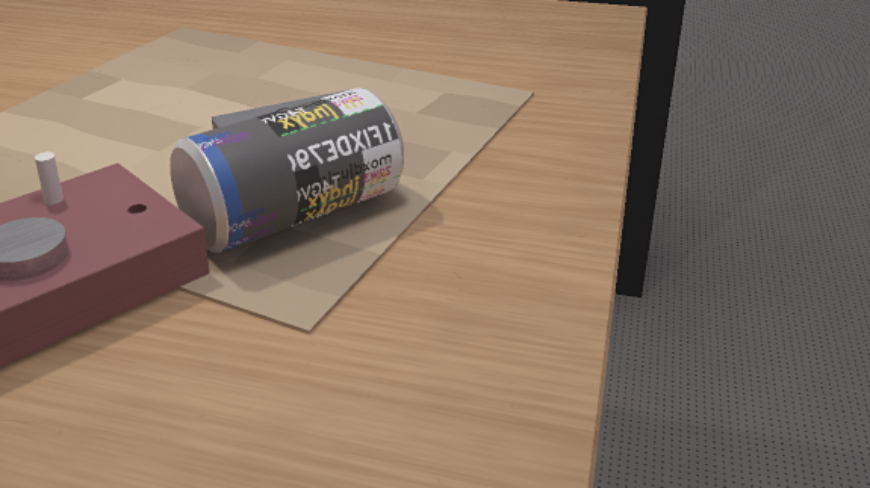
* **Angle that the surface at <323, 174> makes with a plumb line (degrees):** 14
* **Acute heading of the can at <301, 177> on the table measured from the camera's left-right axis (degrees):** 38
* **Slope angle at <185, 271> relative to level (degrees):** 90
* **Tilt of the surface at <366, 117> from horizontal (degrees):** 35
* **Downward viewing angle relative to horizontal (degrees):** 33
